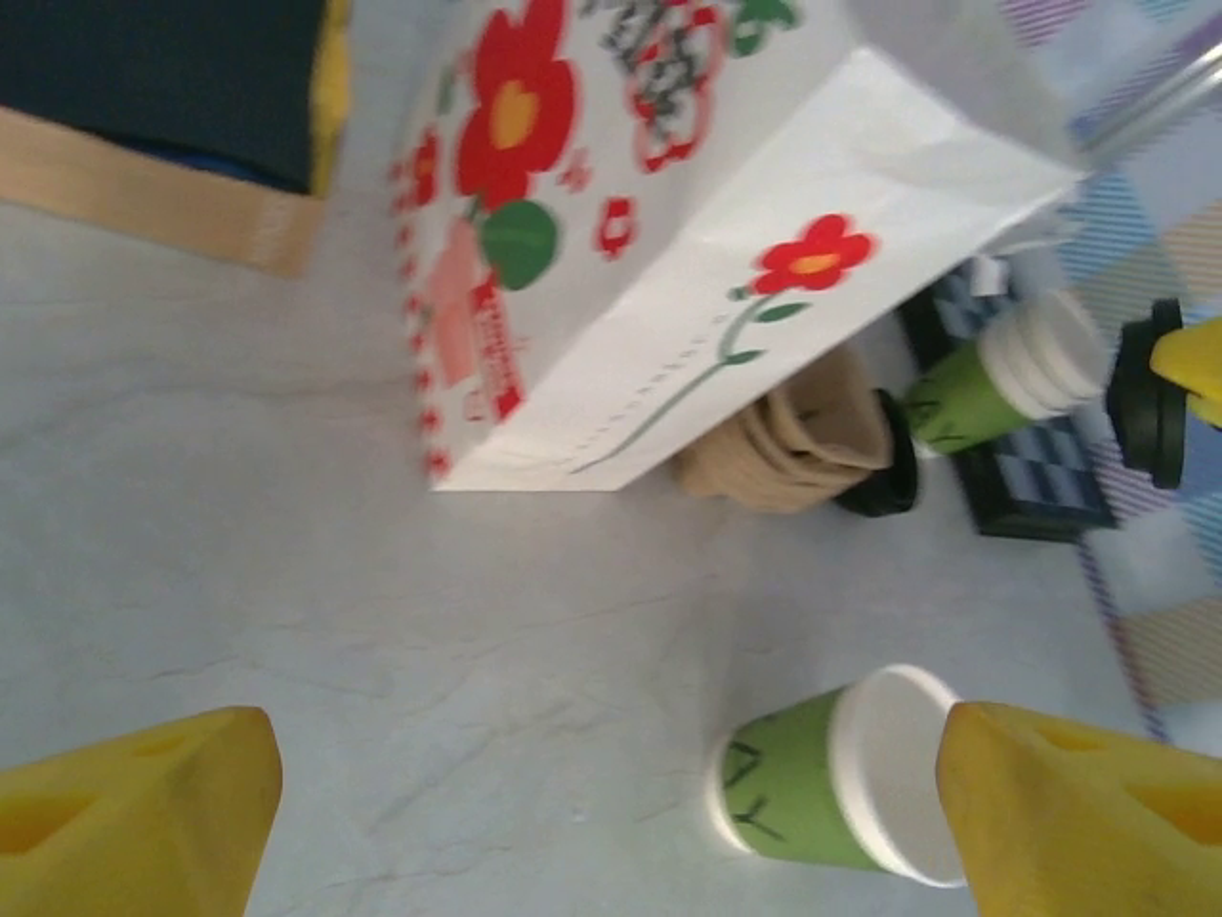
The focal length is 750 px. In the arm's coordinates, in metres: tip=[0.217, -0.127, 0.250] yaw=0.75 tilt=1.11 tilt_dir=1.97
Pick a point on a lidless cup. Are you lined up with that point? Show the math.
Lidless cup: at (841, 784)
Going straight down, the gripper lands at: (229, 854)
Offset right in the picture ≈ 0.205 m
Offset up in the picture ≈ 0.025 m
Picture right, in the arm's axes = (cos(yaw), sin(yaw)) = (cos(0.75), sin(0.75)) = (0.732, 0.682)
Picture up, in the arm's axes = (-sin(yaw), cos(yaw)) = (-0.682, 0.732)
Move = offset right × picture right + offset up × picture up = 0.205 × (0.732, 0.682) + 0.025 × (-0.682, 0.732) = (0.133, 0.158) m
New position = tip + move = (0.217, -0.127) + (0.133, 0.158) = (0.350, 0.031) m
Length of the move = √(0.133² + 0.158²) = 0.207 m
Lined up (within 0.02 m)? 0.207 ≥ 0.02, so no
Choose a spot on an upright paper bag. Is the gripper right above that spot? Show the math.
Upright paper bag: at (724, 287)
Going straight down, the gripper lands at: (229, 854)
Offset right in the picture ≈ 0.081 m
Offset up in the picture ≈ 0.158 m
Picture right, in the arm's axes = (cos(yaw), sin(yaw)) = (cos(0.75), sin(0.75)) = (0.732, 0.682)
Picture up, in the arm's axes = (-sin(yaw), cos(yaw)) = (-0.682, 0.732)
Move = offset right × picture right + offset up × picture up = 0.081 × (0.732, 0.682) + 0.158 × (-0.682, 0.732) = (-0.048, 0.171) m
New position = tip + move = (0.217, -0.127) + (-0.048, 0.171) = (0.169, 0.044) m
Length of the move = √((-0.048)² + 0.171²) = 0.178 m
Lined up (within 0.02 m)? 0.178 ≥ 0.02, so no
